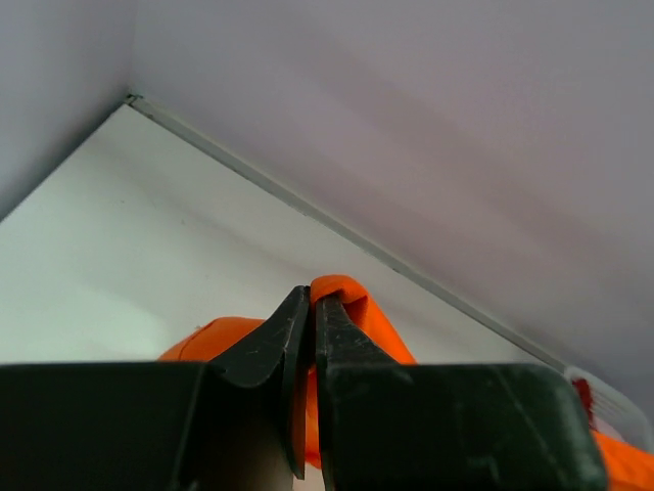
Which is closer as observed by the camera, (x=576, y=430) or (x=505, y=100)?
(x=576, y=430)

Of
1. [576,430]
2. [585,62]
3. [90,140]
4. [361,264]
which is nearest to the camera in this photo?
[576,430]

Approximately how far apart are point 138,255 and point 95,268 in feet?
0.186

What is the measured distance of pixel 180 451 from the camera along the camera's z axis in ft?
0.107

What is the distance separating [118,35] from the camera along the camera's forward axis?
1.846 feet

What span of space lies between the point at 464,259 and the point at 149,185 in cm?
57.0

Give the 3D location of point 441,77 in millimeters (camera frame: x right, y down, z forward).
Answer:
(144, -224, 511)

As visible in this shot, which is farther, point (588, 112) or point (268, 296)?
point (268, 296)

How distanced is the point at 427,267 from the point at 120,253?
56.0cm

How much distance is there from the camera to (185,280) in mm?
585

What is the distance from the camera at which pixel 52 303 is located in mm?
494

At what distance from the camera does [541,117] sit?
0.512 metres

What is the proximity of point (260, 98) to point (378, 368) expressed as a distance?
647 millimetres

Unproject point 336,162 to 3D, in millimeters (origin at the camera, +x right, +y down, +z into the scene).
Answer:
(11, -151, 676)

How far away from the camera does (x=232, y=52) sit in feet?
1.884

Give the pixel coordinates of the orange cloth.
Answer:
(353, 308)

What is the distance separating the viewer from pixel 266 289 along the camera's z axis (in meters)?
0.641

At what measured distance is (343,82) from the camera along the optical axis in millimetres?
558
